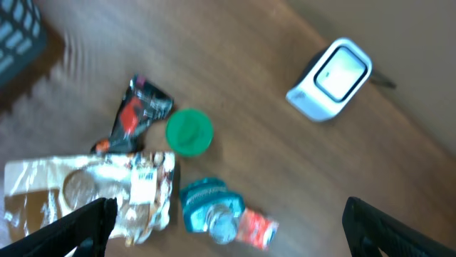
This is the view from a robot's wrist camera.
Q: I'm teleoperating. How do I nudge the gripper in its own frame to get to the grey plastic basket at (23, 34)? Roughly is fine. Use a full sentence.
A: Move the gripper 0.26 m to the left, 0.05 m up and 0.24 m forward.
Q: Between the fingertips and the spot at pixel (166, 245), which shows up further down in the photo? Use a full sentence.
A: The spot at pixel (166, 245) is further down in the photo.
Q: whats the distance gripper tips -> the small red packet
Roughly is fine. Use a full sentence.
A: From the fingertips, the distance to the small red packet comes to 0.33 m.
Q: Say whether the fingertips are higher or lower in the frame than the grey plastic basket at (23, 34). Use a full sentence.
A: The fingertips are lower in the frame.
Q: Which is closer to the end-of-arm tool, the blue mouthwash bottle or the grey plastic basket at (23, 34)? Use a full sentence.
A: Weighing the blue mouthwash bottle against the grey plastic basket, the one closer to the hand is the blue mouthwash bottle.
